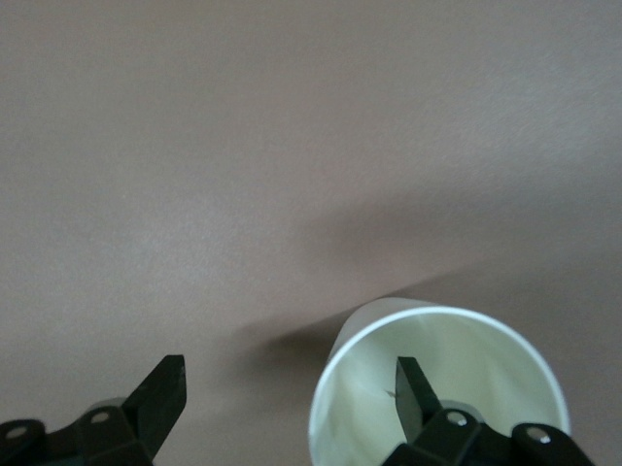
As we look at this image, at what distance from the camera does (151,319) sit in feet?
0.656

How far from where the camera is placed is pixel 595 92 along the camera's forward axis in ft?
0.627

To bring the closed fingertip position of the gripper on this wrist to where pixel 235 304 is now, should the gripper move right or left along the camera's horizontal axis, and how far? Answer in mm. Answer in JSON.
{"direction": "left", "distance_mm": 31}

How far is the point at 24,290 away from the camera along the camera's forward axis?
7.98 inches

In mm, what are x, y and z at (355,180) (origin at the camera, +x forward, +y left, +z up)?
(196, -21, 30)

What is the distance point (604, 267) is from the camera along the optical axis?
0.627 ft

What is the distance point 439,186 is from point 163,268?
151mm

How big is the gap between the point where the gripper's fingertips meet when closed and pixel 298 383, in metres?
0.036

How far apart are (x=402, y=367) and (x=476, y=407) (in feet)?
0.191

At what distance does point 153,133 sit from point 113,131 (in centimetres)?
2.2

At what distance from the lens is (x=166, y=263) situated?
20.0 centimetres

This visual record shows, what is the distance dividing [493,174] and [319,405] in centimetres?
14.1

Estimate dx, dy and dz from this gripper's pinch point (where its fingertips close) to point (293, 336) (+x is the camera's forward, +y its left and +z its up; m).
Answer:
(0.033, 0.000, 0.010)

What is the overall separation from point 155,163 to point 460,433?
183 mm

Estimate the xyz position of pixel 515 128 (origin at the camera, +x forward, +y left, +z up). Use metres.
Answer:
(0.193, -0.104, 0.056)

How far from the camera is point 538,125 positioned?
19.2cm

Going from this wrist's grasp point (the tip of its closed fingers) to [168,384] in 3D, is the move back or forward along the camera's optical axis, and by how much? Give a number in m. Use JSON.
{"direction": "back", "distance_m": 0.030}

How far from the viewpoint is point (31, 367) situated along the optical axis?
20.3cm

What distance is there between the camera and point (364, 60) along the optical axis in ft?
0.642

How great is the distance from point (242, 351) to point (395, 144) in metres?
0.135

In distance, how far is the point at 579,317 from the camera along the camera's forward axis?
0.192 m

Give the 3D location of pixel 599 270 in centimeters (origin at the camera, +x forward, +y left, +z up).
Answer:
(19.1, -14.6, -1.7)
